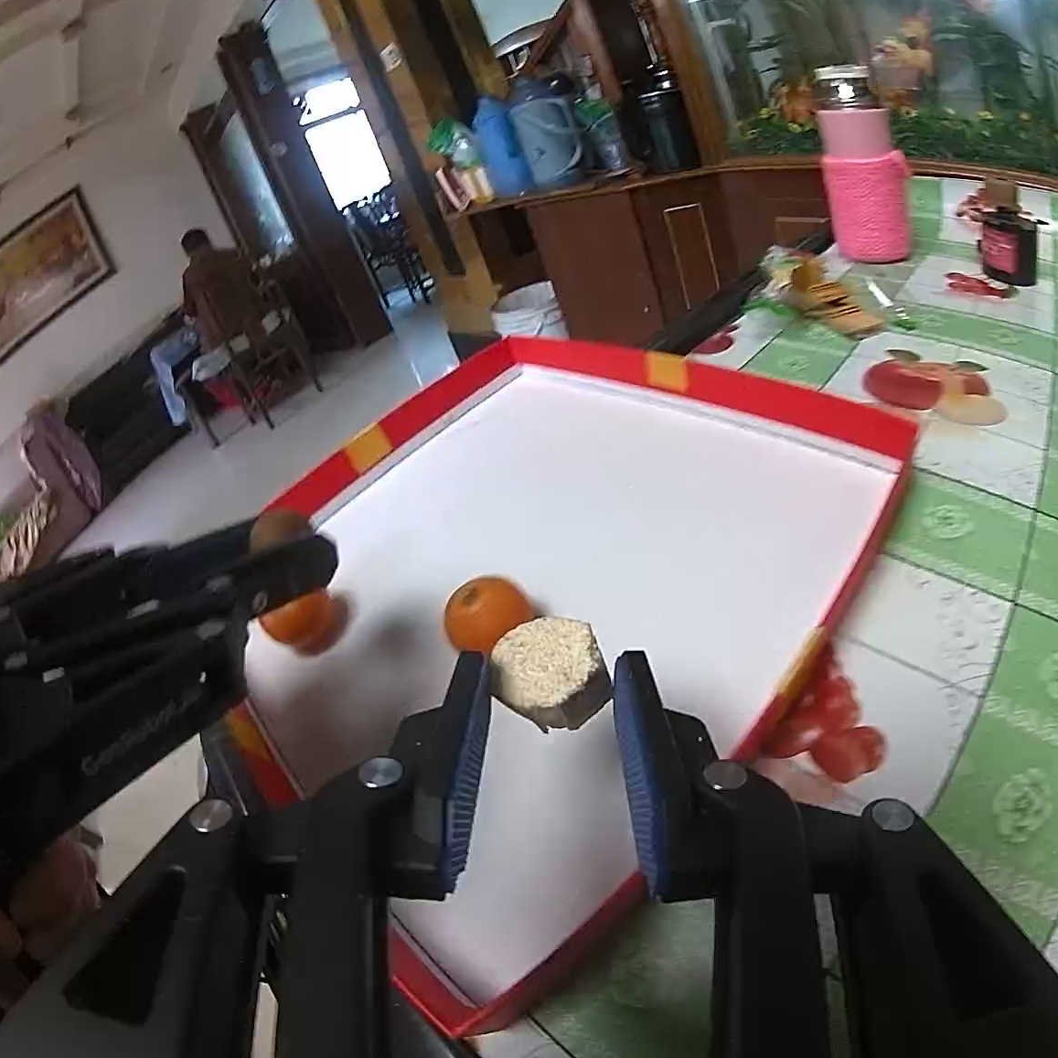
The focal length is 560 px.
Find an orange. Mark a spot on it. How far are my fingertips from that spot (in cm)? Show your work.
Where the fingertips would meet: pixel (552, 683), depth ≈ 12.9 cm
Orange: pixel (486, 608), depth ≈ 18.6 cm
Ahead = object depth - fingertip depth = 18.6 - 12.9 = 5.7 cm
Right of the fingertips ≈ -2.2 cm
Down from the fingertips ≈ -1.0 cm
Distance = √(ahead² + right² + down²) = √(5.7² + (-2.2)² + (-1.0)²) = 6.2 cm
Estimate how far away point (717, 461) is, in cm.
24.8
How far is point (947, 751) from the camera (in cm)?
12.6
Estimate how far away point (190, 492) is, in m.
2.627
